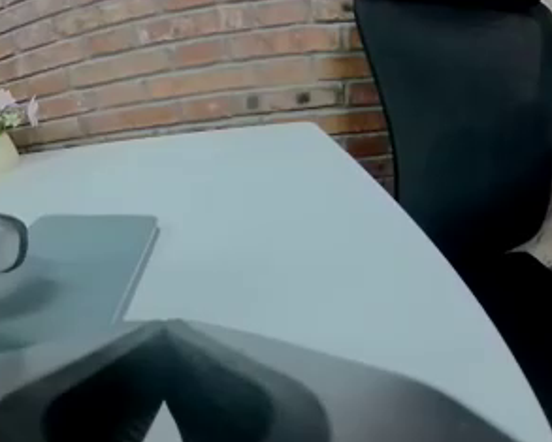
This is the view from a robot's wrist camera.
**Question:** The notebook @ (87, 247) and the spot at pixel (83, 53): which is further from the camera?
Options: the notebook @ (87, 247) | the spot at pixel (83, 53)
**Answer:** the spot at pixel (83, 53)

**Question:** How far into the scene is the spot at pixel (419, 130), counting from the camera?
Options: 23.8 cm | 51.9 cm
**Answer:** 51.9 cm

**Question:** I want to know how far the notebook @ (87, 247) is from the spot at pixel (72, 25).
Options: 53.2 cm | 112.9 cm | 508.3 cm | 239.5 cm
**Answer:** 53.2 cm

**Question:** Is it the case that the spot at pixel (72, 25) is closer to the camera than the spot at pixel (208, 315)?
Options: Yes | No
**Answer:** No

**Question:** Where along the depth axis is the spot at pixel (27, 303), counting from the camera?
Options: 15.8 cm | 7.4 cm
**Answer:** 15.8 cm

**Question:** I'd like to know which is nearer the camera: the spot at pixel (268, 128) or the spot at pixel (187, 164).
Options: the spot at pixel (187, 164) | the spot at pixel (268, 128)
**Answer:** the spot at pixel (187, 164)

